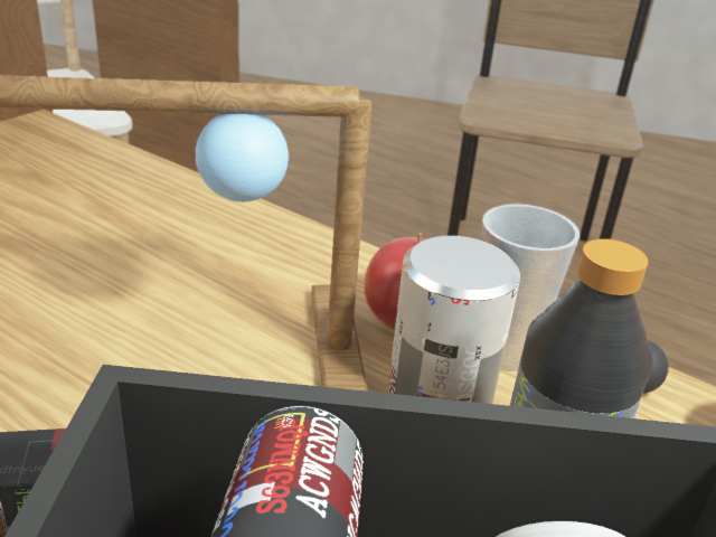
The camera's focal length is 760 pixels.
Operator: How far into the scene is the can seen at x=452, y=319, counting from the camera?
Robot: Around 45.9 centimetres.
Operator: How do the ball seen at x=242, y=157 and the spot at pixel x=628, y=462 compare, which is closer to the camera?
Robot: The spot at pixel x=628, y=462.
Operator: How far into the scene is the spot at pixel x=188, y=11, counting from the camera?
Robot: Around 205.7 centimetres.
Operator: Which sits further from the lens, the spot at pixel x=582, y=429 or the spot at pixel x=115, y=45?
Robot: The spot at pixel x=115, y=45.
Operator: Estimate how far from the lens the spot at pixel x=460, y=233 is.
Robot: Around 232.4 centimetres.
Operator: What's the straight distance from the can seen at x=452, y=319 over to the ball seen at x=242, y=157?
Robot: Around 15.8 centimetres.
